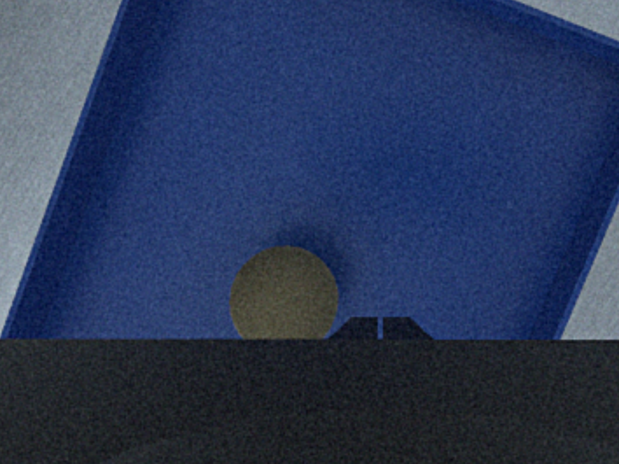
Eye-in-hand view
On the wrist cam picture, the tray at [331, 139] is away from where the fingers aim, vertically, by 34 mm up.
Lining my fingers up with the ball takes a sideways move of 35 mm to the left.
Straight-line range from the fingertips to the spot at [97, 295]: 193 mm.
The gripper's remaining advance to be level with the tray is 141 mm.
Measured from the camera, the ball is 253 mm away.
